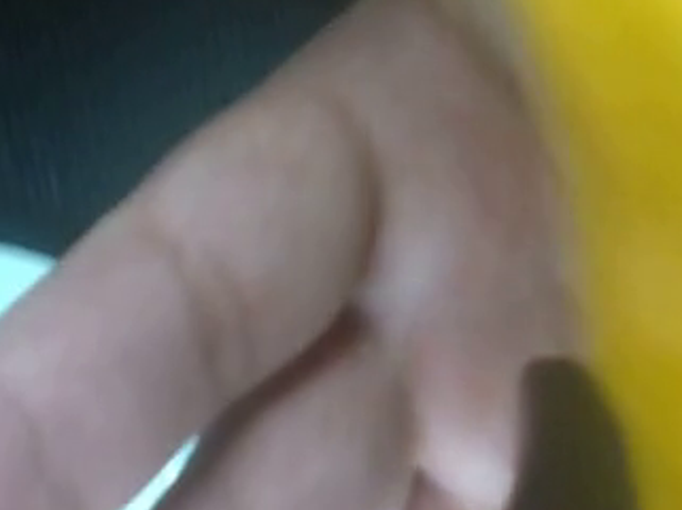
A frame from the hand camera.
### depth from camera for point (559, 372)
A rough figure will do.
The camera is 12 centimetres from point (559, 372).

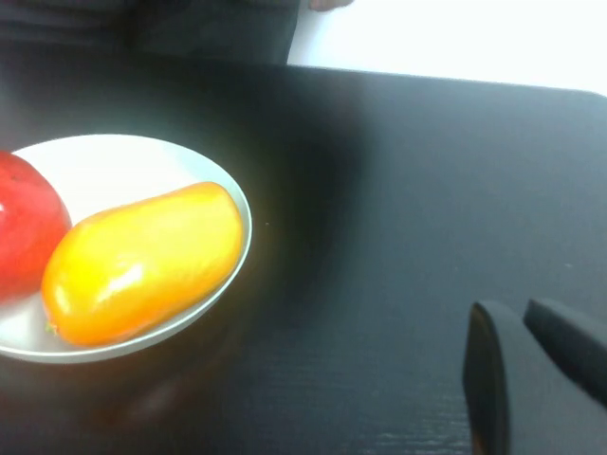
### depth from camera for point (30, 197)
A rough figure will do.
The camera is 28 centimetres from point (30, 197).

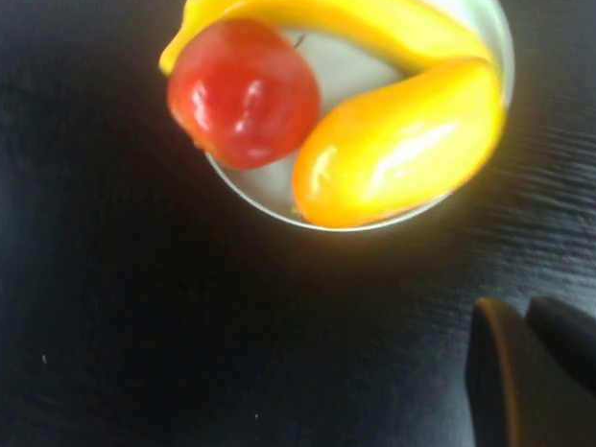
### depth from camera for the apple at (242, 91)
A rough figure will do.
The camera is 27 centimetres from the apple at (242, 91).

